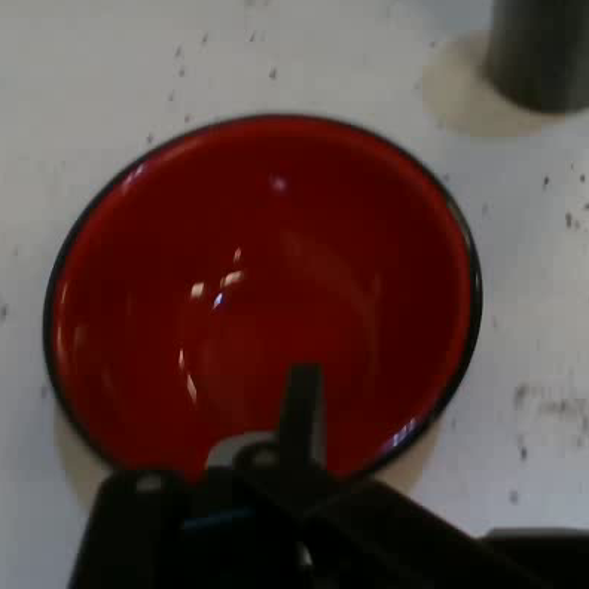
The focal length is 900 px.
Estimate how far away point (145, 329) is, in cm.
36.3
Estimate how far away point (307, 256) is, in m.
0.384
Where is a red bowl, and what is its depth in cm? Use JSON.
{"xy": [266, 243], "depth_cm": 38.4}
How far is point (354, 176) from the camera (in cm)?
35.9
